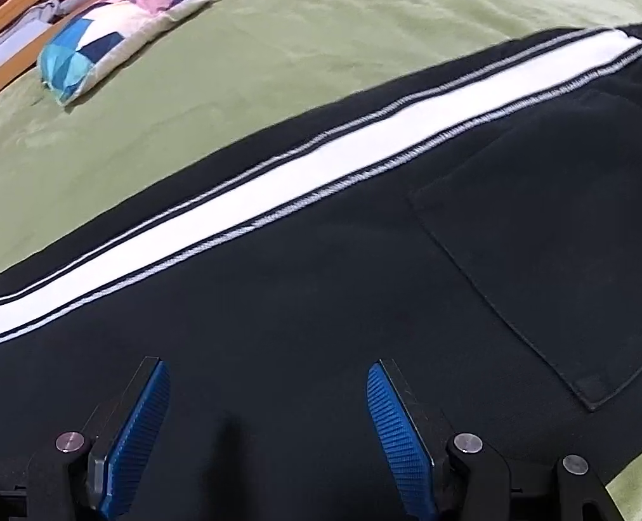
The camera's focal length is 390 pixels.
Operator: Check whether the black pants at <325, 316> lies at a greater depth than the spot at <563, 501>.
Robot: Yes
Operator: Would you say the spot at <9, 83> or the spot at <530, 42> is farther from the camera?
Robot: The spot at <9, 83>
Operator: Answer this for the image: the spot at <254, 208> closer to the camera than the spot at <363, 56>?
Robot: Yes
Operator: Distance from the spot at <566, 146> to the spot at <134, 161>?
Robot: 354 mm
